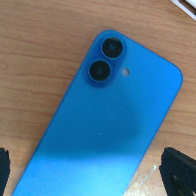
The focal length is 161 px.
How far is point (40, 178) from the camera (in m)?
0.11
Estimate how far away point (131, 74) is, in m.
0.11
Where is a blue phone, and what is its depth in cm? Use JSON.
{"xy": [108, 123], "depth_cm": 11.3}
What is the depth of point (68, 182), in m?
0.11
